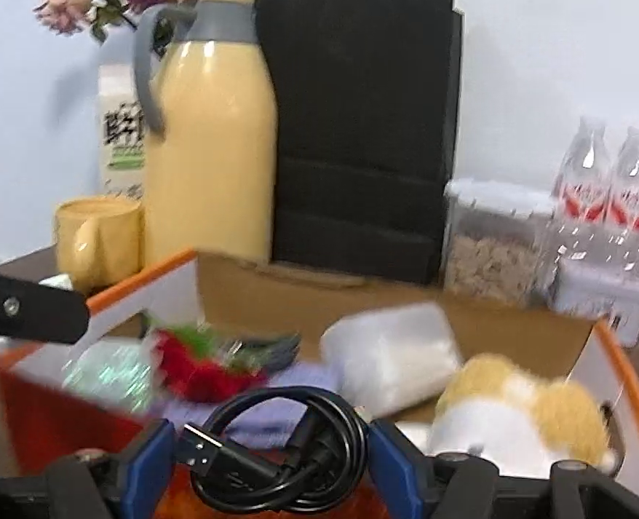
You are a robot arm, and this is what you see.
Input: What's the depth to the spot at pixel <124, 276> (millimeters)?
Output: 546 mm
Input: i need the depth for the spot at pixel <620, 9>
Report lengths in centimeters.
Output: 53.8 cm
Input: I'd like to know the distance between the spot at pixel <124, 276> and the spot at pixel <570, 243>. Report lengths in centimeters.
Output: 50.1 cm
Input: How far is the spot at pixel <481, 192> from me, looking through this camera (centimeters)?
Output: 52.9 cm
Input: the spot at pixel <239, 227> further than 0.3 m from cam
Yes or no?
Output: yes
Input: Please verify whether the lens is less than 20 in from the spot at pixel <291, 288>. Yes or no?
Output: yes
